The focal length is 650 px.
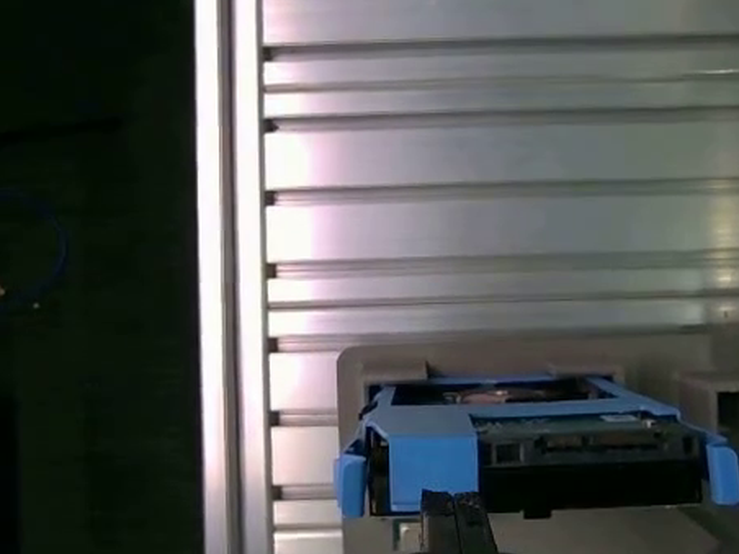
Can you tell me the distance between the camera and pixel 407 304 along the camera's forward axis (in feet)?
1.15

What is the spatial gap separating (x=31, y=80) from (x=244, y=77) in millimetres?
1065

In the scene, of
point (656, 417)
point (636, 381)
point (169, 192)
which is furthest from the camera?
point (169, 192)

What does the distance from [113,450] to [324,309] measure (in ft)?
3.30

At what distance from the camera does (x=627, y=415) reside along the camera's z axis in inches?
8.53

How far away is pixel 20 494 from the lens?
1219 millimetres

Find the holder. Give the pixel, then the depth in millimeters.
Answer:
(728, 406), 316 millimeters

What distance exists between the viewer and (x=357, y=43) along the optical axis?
0.35m

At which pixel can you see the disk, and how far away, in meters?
[577,456], 0.191 meters

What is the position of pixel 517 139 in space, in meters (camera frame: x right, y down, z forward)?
(0.081, -0.075, 0.346)

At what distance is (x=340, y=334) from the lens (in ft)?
1.16

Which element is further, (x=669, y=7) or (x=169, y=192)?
(x=169, y=192)

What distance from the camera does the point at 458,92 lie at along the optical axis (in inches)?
13.73

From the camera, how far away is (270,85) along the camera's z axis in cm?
35.7

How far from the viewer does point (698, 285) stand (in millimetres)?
338

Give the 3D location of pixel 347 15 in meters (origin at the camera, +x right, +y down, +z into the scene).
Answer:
(-0.012, -0.144, 0.354)

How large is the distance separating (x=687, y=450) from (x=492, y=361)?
0.506ft

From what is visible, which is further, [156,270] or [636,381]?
[156,270]

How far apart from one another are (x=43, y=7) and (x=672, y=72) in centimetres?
124.1
